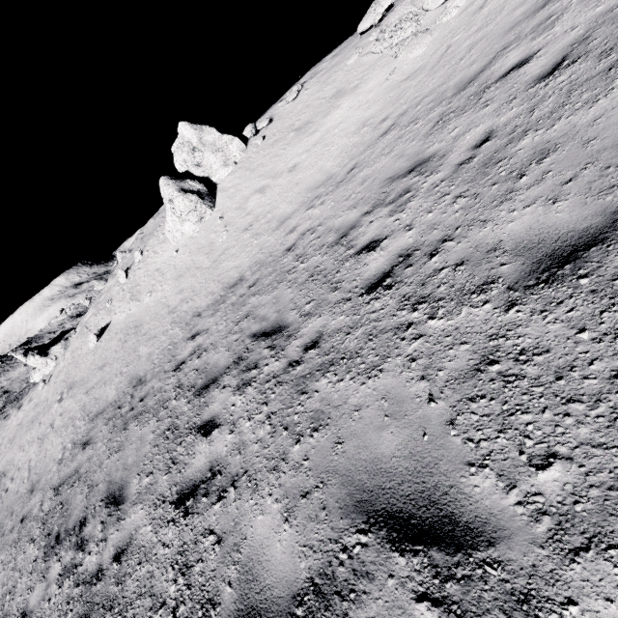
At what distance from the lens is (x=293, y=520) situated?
9.64ft

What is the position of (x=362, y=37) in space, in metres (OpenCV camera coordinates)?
(2.54, -12.91, 14.67)

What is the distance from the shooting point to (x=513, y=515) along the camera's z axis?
1893 millimetres

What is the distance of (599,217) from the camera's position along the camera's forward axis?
8.88 feet

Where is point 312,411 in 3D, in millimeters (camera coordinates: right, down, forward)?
(41, 1256, 3773)

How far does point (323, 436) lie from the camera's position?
11.1 ft

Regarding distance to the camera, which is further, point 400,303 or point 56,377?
point 56,377

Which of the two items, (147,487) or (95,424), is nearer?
(147,487)

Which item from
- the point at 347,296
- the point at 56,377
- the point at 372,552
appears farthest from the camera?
the point at 56,377

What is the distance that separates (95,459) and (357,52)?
57.2 ft

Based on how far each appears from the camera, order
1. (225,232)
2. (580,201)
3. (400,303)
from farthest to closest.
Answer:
(225,232)
(400,303)
(580,201)

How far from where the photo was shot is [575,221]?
2.85 m

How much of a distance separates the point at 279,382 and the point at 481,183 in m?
4.02

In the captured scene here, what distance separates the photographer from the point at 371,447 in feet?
9.46

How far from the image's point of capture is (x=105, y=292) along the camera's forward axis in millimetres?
19391

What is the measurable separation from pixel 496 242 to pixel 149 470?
6455mm

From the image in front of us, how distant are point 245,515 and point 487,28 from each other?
36.1ft

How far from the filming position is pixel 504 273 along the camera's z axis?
3076 mm

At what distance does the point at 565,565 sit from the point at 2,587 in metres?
9.67

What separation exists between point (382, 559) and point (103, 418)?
31.4 feet

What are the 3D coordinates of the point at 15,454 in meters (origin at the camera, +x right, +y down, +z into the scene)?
(-10.98, 5.45, 11.58)

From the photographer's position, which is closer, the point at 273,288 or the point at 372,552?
the point at 372,552

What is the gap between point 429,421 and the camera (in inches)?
105
